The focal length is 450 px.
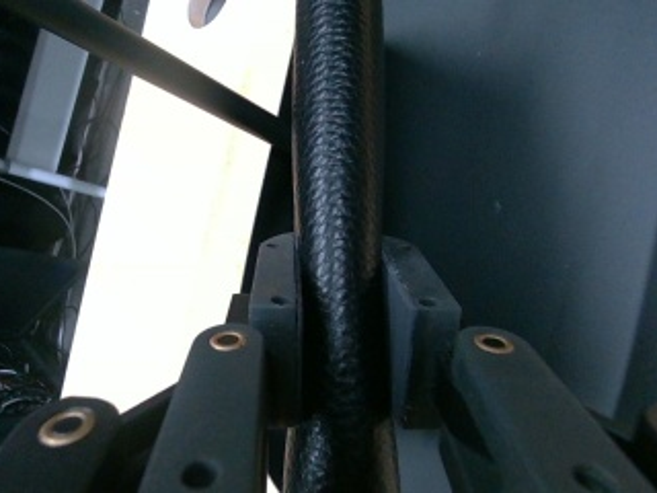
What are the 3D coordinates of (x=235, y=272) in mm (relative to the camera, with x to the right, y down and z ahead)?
(-55, 15, 255)

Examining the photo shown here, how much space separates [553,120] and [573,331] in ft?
0.249

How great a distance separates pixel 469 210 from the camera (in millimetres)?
183

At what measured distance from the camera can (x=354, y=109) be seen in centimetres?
9.7

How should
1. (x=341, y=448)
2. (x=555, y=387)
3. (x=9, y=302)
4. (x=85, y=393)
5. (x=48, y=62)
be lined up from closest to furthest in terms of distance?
(x=555, y=387) < (x=341, y=448) < (x=85, y=393) < (x=48, y=62) < (x=9, y=302)

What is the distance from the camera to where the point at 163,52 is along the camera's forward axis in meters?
0.145

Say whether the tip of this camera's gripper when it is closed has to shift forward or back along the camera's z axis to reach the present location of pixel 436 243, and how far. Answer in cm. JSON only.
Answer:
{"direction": "forward", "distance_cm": 7.7}

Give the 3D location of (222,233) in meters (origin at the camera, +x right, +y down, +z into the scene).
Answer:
(-0.064, -0.008, 0.265)

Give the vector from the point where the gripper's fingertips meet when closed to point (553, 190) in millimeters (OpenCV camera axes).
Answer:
(79, -22, 54)

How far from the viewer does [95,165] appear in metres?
1.390

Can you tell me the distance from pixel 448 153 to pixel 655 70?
0.230 feet

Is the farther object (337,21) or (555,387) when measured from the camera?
(337,21)

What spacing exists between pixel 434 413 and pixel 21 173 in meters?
1.434

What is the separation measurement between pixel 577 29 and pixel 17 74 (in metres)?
1.624

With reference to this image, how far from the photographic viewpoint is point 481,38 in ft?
0.623

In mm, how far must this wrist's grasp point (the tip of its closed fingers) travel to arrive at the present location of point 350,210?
20

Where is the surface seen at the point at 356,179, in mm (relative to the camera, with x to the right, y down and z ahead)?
(6, -14, 96)

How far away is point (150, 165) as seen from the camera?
12.66 inches

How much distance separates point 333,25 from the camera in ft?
0.332

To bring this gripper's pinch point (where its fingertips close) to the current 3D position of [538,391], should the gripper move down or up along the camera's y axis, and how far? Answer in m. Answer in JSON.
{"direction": "down", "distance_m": 0.018}

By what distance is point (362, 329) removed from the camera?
90mm

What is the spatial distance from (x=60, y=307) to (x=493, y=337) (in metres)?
1.694

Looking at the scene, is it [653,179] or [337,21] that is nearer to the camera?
[337,21]

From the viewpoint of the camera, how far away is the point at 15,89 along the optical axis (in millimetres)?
1315

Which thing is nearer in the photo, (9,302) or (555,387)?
(555,387)

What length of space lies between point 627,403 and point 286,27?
24.6 centimetres

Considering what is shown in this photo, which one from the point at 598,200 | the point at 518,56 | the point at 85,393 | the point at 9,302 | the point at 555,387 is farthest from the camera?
the point at 9,302
